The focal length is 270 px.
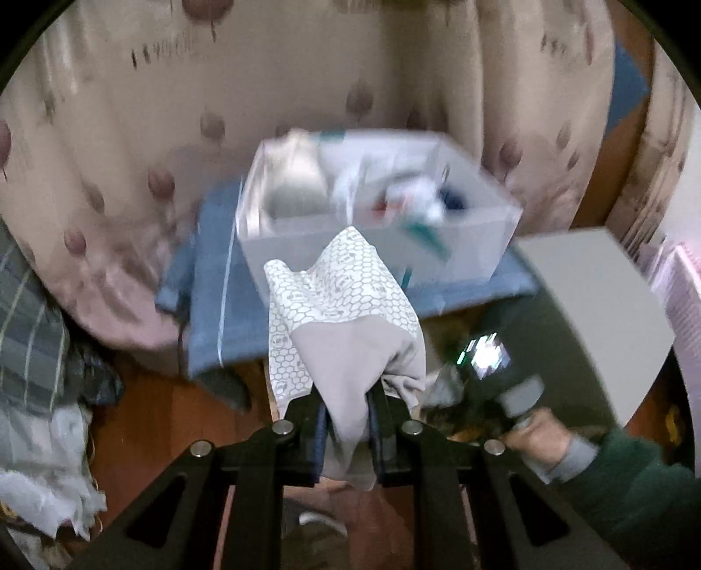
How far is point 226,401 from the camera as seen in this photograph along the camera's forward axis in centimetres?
42.1

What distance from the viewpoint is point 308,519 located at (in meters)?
0.459

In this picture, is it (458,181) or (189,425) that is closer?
(458,181)

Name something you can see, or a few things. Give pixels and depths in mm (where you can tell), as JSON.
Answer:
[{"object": "patterned underwear", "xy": [346, 316]}, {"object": "blue cloth", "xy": [219, 307], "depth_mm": 305}, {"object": "patterned curtain", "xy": [132, 132]}, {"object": "translucent storage box", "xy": [377, 246]}]

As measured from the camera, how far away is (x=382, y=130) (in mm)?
496

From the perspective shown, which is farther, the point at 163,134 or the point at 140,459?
the point at 140,459

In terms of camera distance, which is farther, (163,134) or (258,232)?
(163,134)

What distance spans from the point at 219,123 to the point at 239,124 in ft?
0.138

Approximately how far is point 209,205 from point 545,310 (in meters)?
0.643

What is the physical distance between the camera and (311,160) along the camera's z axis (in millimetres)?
333

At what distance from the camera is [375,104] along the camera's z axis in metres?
0.433

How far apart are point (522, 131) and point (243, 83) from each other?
555 mm

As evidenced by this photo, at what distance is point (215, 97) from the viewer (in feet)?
1.134

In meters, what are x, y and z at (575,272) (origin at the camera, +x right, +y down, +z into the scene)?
(0.443, -0.057, 0.379)

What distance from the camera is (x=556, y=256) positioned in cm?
40.1

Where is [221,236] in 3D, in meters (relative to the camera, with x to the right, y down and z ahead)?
(-0.197, -0.103, 0.385)

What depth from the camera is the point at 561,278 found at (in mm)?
369

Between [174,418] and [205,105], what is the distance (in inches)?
33.16
